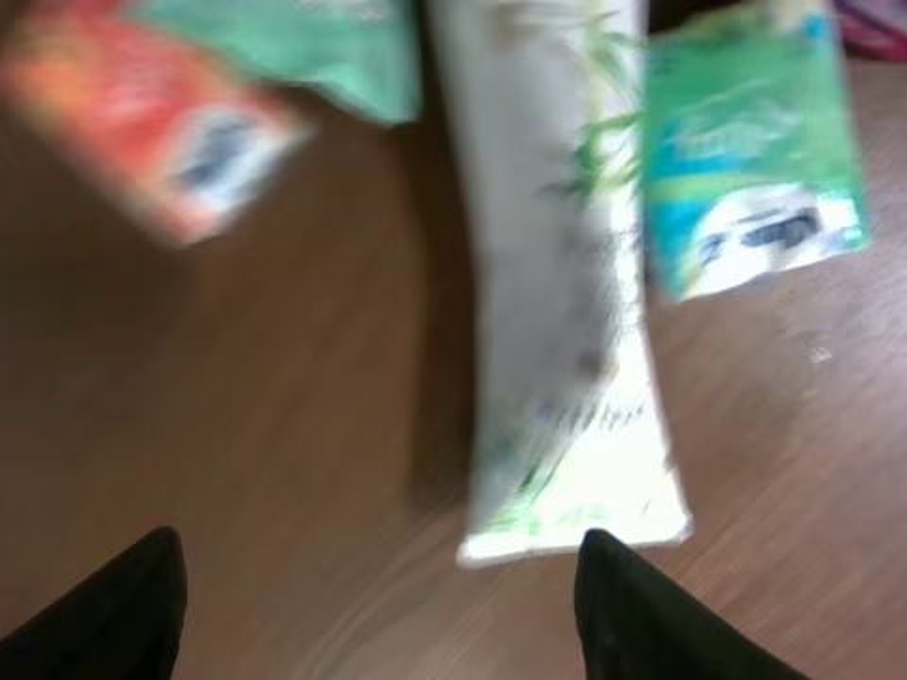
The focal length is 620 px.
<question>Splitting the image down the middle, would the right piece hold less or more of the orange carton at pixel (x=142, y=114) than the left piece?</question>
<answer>less</answer>
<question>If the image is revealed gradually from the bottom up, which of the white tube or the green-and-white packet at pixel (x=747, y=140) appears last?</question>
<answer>the green-and-white packet</answer>
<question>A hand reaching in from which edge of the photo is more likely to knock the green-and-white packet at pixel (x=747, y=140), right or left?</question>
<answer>right</answer>
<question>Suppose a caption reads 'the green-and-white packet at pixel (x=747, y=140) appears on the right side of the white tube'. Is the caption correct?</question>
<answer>yes</answer>
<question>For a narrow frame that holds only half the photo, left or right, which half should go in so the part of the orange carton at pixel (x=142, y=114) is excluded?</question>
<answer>right</answer>
